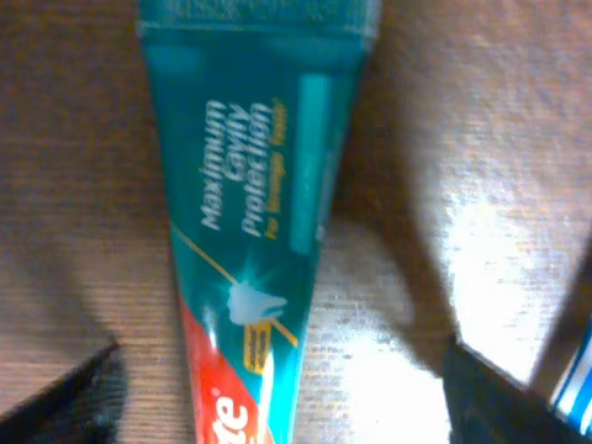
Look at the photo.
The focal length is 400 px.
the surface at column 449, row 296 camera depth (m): 0.092
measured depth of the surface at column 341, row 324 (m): 0.093
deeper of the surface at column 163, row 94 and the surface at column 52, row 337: surface at column 52, row 337
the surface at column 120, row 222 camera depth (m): 0.079
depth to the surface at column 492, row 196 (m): 0.081
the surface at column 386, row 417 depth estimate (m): 0.108
